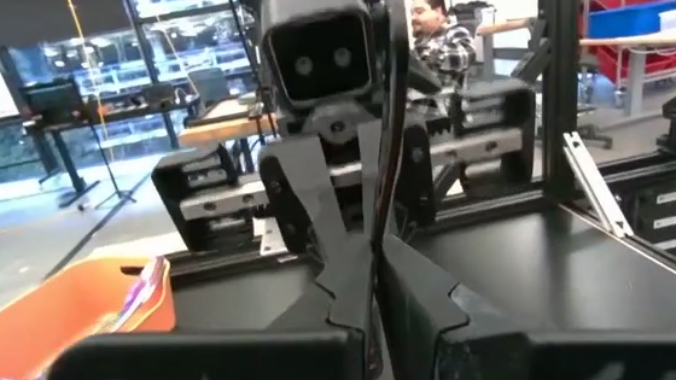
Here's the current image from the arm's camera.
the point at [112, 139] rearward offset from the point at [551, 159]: 3346 mm.
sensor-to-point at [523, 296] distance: 401 mm.
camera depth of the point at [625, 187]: 569 mm.
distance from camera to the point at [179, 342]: 35 mm.
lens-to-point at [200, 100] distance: 3538 mm.
